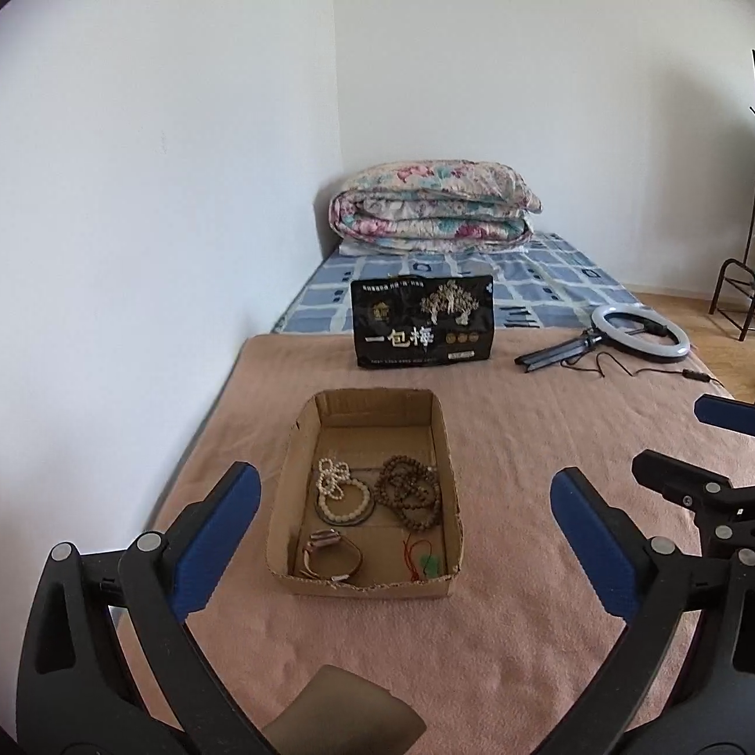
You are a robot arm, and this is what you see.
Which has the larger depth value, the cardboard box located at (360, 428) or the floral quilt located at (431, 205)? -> From the camera's viewpoint, the farther of the cardboard box located at (360, 428) and the floral quilt located at (431, 205) is the floral quilt.
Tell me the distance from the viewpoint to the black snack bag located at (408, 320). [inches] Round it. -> The distance from the camera to the black snack bag located at (408, 320) is 22 in.
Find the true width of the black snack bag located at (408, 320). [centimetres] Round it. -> The black snack bag located at (408, 320) is roughly 15 cm across.
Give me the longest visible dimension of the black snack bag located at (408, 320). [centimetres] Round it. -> Taking its longest dimension, the black snack bag located at (408, 320) measures about 23 cm.
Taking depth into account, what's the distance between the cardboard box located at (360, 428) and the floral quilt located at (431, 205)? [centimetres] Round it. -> The distance separating the cardboard box located at (360, 428) and the floral quilt located at (431, 205) is roughly 91 cm.
